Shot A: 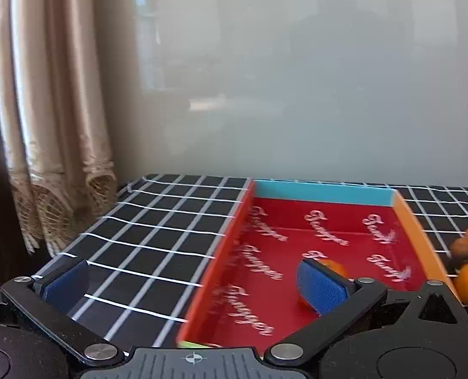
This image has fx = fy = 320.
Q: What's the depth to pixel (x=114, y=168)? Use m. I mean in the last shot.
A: 0.632 m
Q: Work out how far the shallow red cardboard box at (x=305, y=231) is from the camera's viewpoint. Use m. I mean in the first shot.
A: 0.356 m
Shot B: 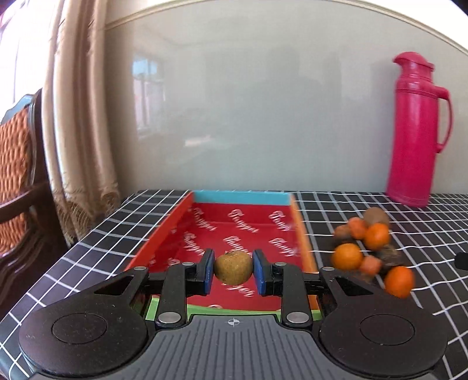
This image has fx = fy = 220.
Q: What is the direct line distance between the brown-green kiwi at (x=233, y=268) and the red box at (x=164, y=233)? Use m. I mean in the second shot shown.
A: 0.164 m
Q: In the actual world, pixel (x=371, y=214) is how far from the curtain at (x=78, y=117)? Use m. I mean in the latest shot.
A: 0.708 m
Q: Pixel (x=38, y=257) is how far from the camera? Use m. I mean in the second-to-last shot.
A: 0.543 m
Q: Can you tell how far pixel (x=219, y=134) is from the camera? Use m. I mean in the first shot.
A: 0.561 m
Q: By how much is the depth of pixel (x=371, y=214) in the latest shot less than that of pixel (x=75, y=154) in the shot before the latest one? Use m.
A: 0.238 m
